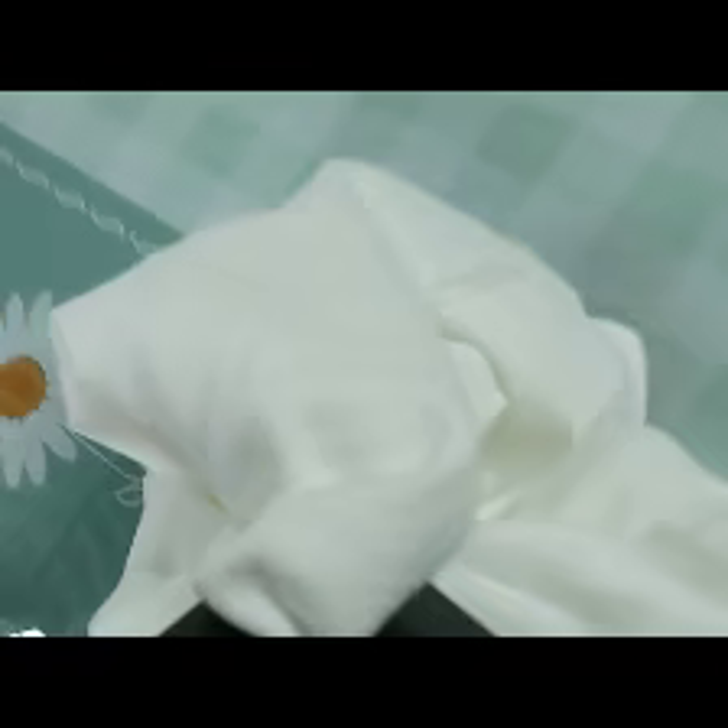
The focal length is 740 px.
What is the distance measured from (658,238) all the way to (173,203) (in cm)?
26.9

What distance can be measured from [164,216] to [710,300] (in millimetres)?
298

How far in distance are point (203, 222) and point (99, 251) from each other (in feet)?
0.222

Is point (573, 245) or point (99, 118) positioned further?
point (99, 118)

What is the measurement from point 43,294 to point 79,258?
31 mm

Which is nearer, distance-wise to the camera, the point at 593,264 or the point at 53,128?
the point at 593,264

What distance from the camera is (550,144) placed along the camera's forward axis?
377mm

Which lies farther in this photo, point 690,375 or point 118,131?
point 118,131

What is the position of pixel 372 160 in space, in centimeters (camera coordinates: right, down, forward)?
(3.1, -13.4, 40.7)

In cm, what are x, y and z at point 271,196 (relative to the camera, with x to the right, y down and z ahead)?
(-2.5, -11.9, 42.5)

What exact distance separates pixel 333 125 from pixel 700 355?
0.229 m

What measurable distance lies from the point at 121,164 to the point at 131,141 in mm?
16

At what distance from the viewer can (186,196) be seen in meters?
0.447

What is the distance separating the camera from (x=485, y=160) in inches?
15.23

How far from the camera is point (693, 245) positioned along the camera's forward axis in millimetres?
346

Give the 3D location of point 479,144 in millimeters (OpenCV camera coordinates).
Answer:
(85, -136, 390)

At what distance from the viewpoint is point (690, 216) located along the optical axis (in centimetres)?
34.8

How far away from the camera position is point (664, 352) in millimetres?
343

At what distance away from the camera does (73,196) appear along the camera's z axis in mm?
462

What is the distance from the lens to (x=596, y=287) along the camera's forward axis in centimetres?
35.7

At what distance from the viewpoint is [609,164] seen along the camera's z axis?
36.4 centimetres
